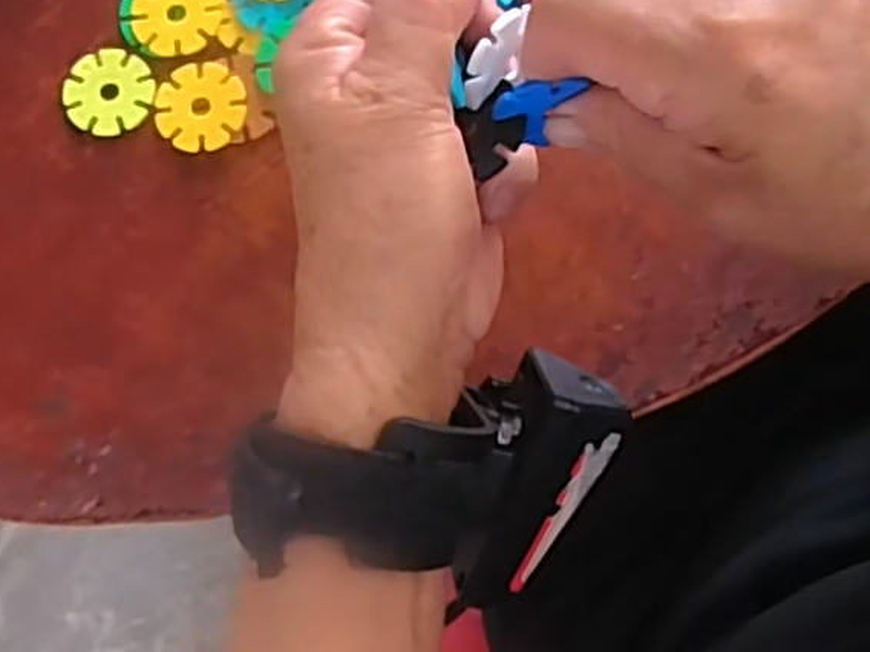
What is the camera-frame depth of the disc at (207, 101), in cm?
33.6
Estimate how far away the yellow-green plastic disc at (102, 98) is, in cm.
33.7
